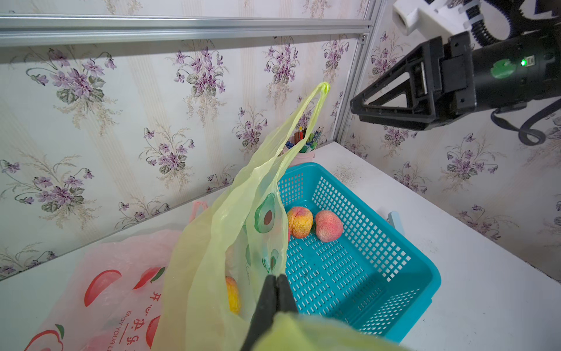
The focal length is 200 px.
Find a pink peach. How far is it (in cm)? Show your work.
Pixel: (328, 222)
Edges: (316, 226), (343, 225)
Size in the image = √((343 − 316)² + (226 − 225)²) = 27 px
Real size ≈ 6.3 cm
Distance from the camera = focal length × real size ÷ size in the image = 200 × 6.3 ÷ 27 = 46.7 cm
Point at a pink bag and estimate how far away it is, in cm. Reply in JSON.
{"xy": [104, 316], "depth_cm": 34.1}
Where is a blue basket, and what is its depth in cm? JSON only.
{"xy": [365, 279], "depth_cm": 42.1}
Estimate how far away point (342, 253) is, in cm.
46.2
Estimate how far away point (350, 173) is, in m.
0.694
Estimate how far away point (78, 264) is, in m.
0.390
